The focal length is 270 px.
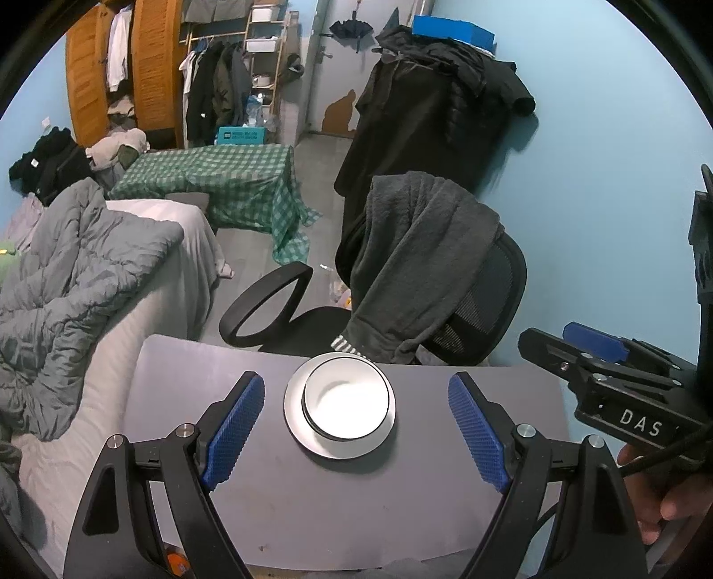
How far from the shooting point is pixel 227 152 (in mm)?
1327

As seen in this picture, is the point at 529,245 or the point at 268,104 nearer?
the point at 529,245

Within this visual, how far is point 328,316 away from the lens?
2.445ft

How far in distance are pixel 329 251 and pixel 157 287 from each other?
951 mm

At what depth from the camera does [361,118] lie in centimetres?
90.7

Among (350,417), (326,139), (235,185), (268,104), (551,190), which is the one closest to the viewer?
(350,417)

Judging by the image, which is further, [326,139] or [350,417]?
[326,139]

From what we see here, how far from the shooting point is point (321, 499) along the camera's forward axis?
321 millimetres

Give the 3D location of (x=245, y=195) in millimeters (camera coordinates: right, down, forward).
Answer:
(-580, -551, 1290)

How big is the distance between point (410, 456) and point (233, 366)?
1.075 ft

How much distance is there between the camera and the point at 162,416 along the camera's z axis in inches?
12.89

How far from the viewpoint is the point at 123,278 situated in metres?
0.581

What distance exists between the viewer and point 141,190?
108.2 centimetres

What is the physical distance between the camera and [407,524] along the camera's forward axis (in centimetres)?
31.4

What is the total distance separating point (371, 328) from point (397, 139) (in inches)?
25.37

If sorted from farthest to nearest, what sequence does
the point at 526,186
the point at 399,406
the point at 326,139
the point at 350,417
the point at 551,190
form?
the point at 326,139
the point at 526,186
the point at 551,190
the point at 399,406
the point at 350,417

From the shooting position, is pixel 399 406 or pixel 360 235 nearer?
pixel 399 406

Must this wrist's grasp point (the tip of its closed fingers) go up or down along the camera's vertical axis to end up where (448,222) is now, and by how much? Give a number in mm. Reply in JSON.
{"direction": "up", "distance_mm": 184}

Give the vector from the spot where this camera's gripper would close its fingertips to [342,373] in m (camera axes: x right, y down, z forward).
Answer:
(-0.016, 0.063, 0.219)

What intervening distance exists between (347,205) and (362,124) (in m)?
0.515

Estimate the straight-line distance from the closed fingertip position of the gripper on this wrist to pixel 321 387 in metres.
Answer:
0.224

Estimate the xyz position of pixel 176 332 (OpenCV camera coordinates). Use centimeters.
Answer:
(-65.3, 12.3, 83.8)

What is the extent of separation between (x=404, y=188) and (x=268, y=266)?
1.022m

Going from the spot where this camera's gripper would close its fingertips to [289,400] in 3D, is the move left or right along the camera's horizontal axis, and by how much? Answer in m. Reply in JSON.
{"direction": "left", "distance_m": 0.095}

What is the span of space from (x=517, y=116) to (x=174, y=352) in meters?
1.169

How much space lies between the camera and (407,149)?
82.6 centimetres

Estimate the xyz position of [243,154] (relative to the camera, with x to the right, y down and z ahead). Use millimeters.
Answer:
(-655, -853, 1340)
